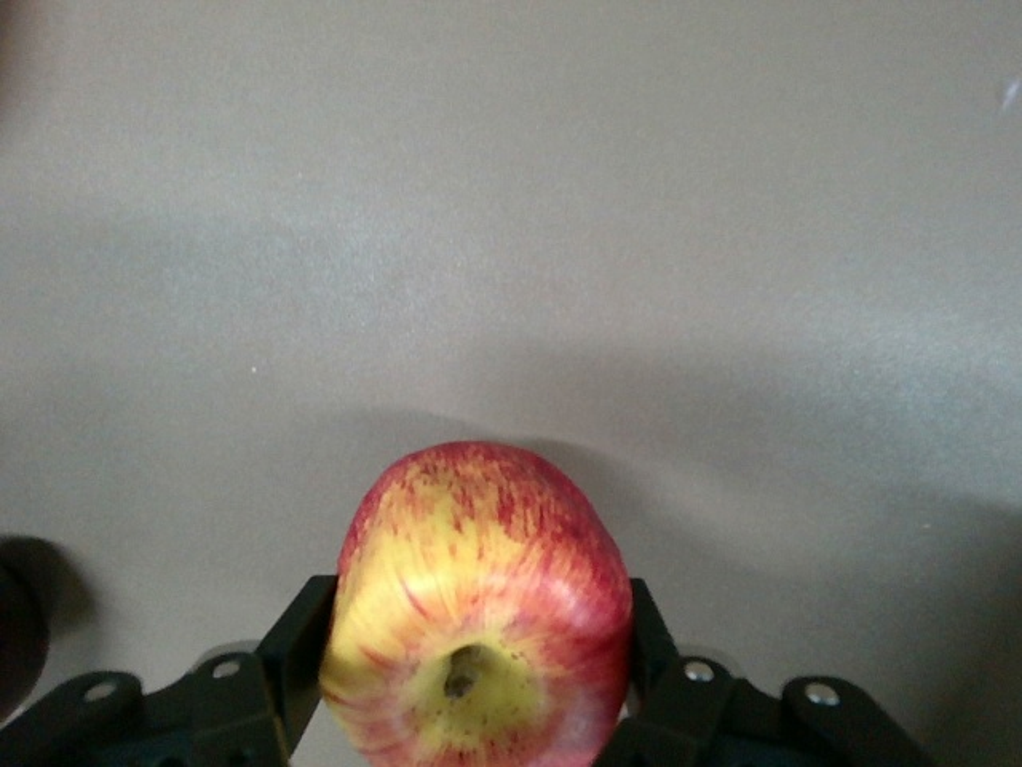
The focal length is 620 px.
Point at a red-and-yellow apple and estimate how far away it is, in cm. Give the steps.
Position in the image: (481, 643)
Endpoints: (334, 604), (631, 604)
Size in the image = 631 - 334 = 297 px
Real size ~ 6.0 cm
Distance = focal length * real size / size in the image = 620 * 6.0 / 297 = 12.5 cm
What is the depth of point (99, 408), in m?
0.20
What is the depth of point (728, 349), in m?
0.18
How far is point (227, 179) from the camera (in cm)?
18.9
